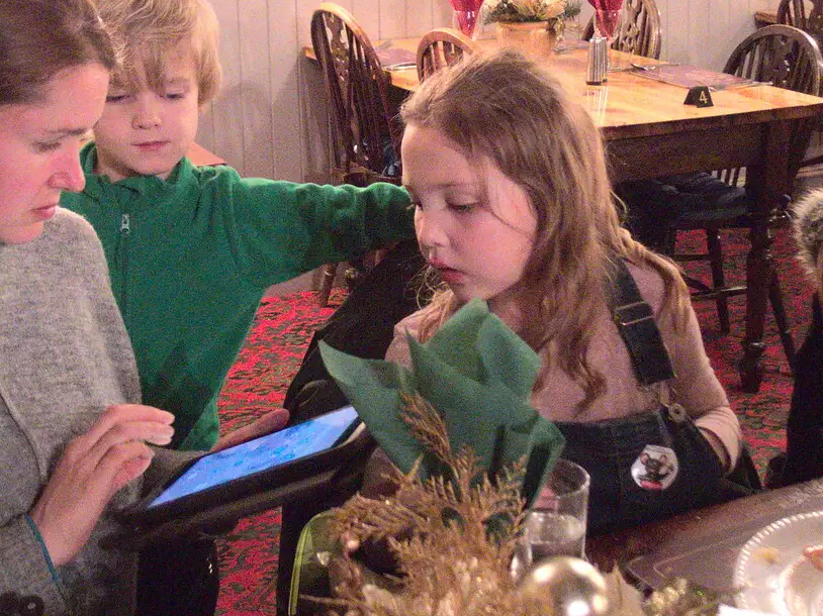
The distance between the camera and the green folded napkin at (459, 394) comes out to 3.6 feet.
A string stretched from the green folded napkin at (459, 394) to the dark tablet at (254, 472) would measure 0.9 feet.
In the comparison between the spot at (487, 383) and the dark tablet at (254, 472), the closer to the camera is the spot at (487, 383).
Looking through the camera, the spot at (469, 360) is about 3.7 feet away.
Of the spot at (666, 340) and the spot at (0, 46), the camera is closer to the spot at (0, 46).
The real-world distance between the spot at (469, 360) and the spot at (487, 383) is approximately 0.1 feet.
